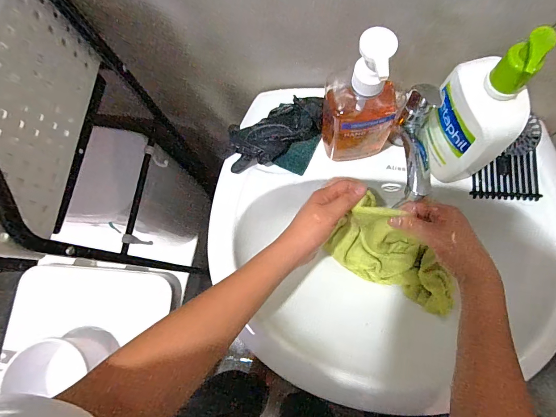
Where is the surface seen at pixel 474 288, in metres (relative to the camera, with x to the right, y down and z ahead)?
(0.211, 0.086, 0.324)

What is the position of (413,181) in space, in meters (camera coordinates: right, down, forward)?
(0.149, -0.029, 0.338)

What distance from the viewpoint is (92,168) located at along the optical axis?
1.843ft

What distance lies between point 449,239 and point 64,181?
1.451 ft

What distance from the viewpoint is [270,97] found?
0.48 meters

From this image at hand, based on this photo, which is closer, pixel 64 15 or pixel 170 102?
pixel 64 15

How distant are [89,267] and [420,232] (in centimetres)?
85.6

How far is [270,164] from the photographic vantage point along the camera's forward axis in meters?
0.44

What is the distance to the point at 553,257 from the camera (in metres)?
0.37

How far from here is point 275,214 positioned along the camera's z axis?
0.44 m

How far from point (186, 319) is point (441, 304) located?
33.6 cm

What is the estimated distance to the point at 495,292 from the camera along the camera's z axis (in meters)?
0.32

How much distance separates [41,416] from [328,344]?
0.29 meters

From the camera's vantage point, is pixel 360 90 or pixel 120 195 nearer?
pixel 360 90

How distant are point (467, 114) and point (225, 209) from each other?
306 millimetres

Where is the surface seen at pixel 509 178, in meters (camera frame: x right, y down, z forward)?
(0.309, -0.040, 0.399)

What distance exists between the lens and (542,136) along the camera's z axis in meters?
0.40

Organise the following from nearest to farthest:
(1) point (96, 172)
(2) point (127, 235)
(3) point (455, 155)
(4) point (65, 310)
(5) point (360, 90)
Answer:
(5) point (360, 90)
(3) point (455, 155)
(2) point (127, 235)
(1) point (96, 172)
(4) point (65, 310)

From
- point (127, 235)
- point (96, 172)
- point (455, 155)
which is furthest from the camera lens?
point (96, 172)

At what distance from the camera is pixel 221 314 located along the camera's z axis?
12.46 inches

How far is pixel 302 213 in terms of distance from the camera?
0.37 m

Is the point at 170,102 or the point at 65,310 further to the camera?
the point at 65,310

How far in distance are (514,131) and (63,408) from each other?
41.7cm
